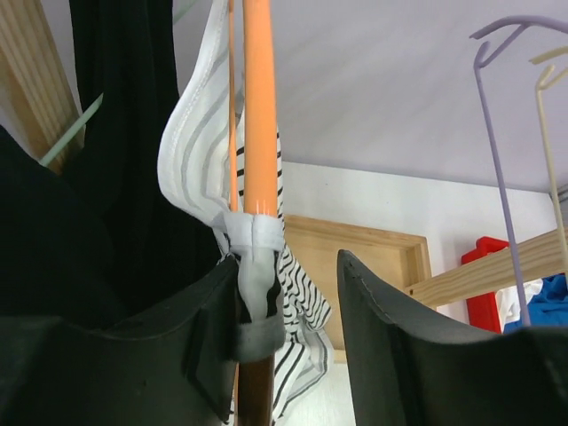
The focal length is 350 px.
From this vantage point, how far off is the spot at (x=335, y=217), in m?
The depth is 0.705 m.
Okay, the spot at (x=84, y=216) versus the spot at (x=268, y=242): which one's closer to the camera?
Looks like the spot at (x=268, y=242).
depth check: the spot at (x=138, y=14) beyond the spot at (x=365, y=170)?
No.
Going by depth from the camera, is the spot at (x=523, y=200) the nearer one relative to the spot at (x=352, y=235)?
No.
